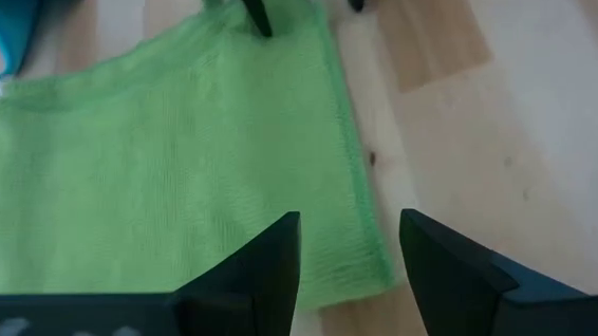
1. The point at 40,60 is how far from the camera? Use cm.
25.5 centimetres
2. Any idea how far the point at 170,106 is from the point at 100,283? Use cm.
9.3 centimetres
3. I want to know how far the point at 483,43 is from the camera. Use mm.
133 millimetres
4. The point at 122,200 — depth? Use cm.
17.8 centimetres
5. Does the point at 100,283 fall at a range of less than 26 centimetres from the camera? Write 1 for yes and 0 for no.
1
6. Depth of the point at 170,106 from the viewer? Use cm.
18.5 centimetres
